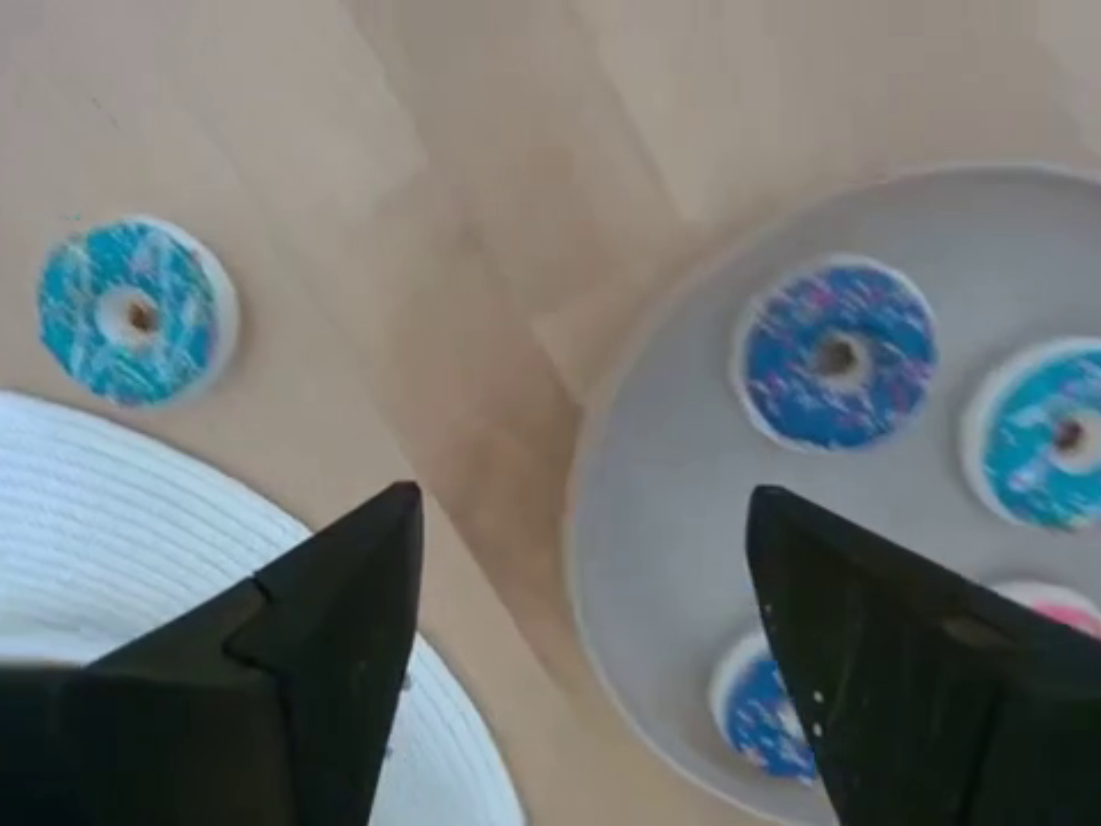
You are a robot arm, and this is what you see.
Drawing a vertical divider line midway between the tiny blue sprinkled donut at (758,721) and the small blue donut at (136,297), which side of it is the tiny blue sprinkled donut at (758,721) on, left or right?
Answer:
Right
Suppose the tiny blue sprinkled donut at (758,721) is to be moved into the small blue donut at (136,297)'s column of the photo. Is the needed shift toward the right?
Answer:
No
